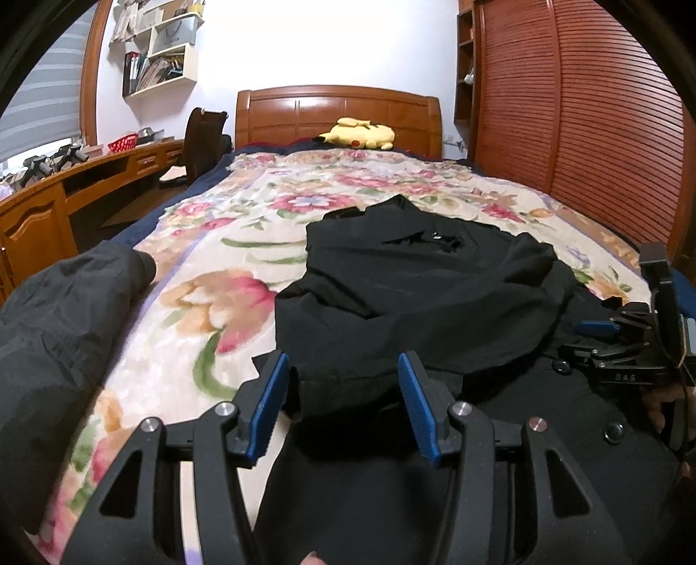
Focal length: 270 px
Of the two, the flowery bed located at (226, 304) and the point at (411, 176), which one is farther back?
The point at (411, 176)
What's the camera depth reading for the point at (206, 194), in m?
0.762 m
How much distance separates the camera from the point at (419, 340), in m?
0.190 m
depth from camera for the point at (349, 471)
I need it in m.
0.123 m
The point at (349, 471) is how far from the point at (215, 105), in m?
2.175 m
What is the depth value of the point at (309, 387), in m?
0.127 m
